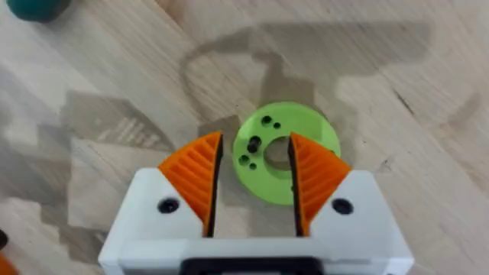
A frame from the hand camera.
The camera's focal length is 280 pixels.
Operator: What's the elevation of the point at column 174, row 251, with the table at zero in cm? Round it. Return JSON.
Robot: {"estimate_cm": 16}
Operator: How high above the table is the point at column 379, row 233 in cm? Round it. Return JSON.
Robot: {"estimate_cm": 15}
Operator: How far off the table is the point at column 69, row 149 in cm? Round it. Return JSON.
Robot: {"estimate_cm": 0}
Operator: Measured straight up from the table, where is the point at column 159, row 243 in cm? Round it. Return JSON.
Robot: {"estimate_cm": 16}
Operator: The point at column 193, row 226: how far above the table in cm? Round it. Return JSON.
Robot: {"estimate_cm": 15}
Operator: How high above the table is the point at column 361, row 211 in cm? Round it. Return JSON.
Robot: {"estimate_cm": 14}
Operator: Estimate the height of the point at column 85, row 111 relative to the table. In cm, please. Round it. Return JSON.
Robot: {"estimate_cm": 0}
